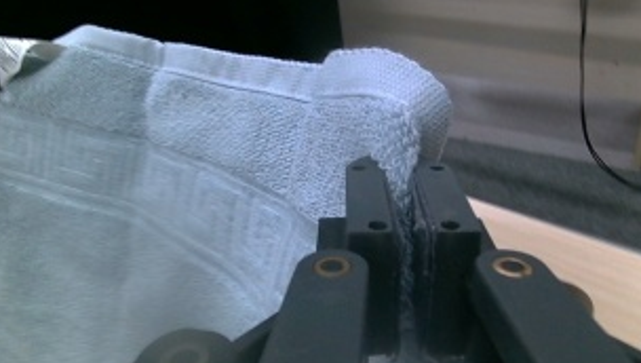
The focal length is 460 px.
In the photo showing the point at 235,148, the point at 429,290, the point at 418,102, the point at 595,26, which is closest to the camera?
the point at 429,290

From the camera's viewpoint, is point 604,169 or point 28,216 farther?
point 604,169

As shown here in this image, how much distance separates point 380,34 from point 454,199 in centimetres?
176.1

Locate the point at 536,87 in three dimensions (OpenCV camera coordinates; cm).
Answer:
(70.3, -30.5, 143.1)

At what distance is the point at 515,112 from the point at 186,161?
60.58 inches

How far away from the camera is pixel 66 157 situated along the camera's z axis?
23.0 cm

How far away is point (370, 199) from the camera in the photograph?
9.0 centimetres

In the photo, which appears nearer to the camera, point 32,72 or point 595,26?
point 32,72

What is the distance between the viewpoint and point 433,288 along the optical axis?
0.08m

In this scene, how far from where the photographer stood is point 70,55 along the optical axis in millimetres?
228

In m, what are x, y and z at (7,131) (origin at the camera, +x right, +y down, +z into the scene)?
(-0.158, -0.025, 0.241)

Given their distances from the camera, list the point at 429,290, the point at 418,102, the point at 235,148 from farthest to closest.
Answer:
the point at 235,148 > the point at 418,102 > the point at 429,290

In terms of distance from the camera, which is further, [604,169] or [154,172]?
[604,169]

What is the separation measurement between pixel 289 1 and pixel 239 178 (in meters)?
1.24

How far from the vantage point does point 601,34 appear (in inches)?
47.13

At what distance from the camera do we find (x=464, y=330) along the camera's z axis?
0.258 feet

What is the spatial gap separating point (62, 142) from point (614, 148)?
154.2 cm

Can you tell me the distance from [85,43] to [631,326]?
0.41 metres

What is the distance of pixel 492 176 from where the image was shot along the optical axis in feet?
4.90

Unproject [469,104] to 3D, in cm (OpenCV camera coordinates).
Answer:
(54.9, -28.4, 164.7)

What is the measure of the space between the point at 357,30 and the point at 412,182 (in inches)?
71.24

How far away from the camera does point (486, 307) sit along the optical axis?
0.07 m

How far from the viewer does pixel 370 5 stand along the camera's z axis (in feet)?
5.55
